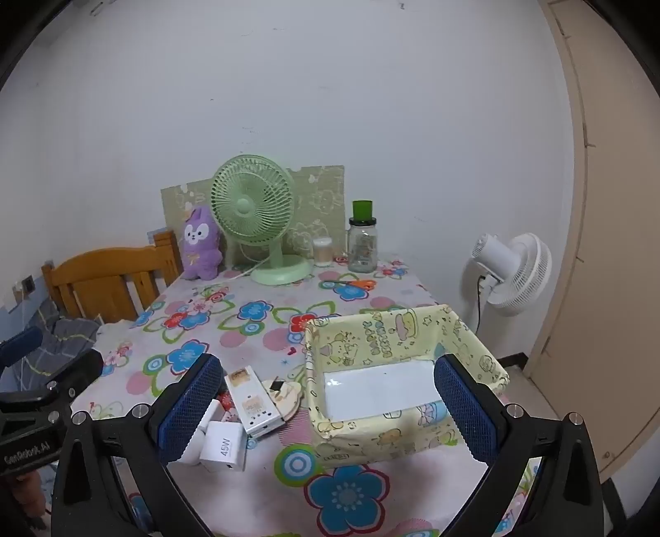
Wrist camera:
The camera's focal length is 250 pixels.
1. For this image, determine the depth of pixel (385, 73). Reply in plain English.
About 554 millimeters from the camera.
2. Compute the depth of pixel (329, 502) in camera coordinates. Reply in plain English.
It's about 181 millimeters away.
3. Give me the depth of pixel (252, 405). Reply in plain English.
It's roughly 261 millimeters from the lens.
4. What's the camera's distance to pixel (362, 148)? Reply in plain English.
About 662 millimeters from the camera.
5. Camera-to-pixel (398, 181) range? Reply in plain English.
It's roughly 707 millimeters from the lens.
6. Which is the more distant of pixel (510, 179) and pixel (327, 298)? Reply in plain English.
Pixel (510, 179) is farther.
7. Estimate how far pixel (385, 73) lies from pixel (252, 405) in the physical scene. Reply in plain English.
Straight line: 861 millimeters.
